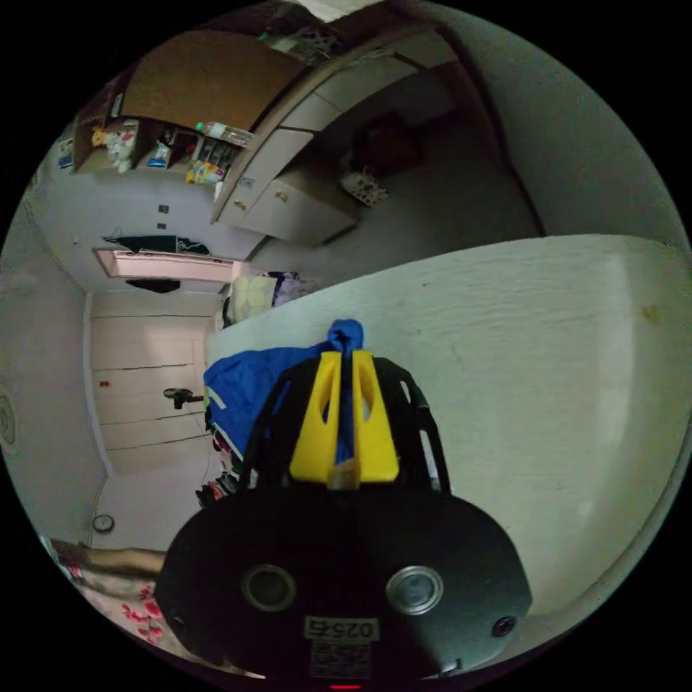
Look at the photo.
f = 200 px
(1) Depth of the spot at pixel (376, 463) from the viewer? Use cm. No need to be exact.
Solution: 6
